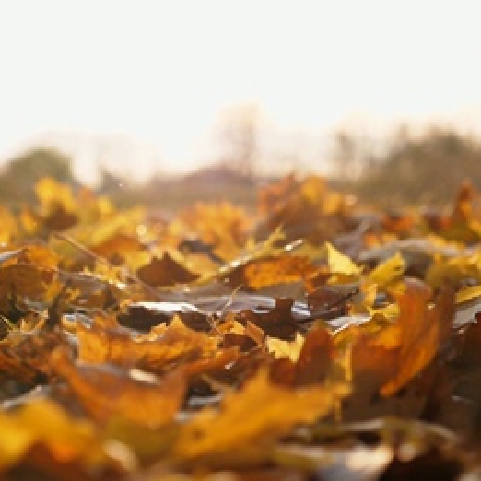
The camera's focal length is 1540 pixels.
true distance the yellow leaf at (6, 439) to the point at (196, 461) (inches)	4.0
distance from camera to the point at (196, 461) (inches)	28.0
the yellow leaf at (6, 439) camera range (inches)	25.9
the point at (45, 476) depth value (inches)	26.6
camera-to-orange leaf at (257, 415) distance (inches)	27.5
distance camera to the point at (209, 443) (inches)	27.8
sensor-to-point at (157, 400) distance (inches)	29.9
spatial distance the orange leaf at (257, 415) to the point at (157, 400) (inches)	2.9
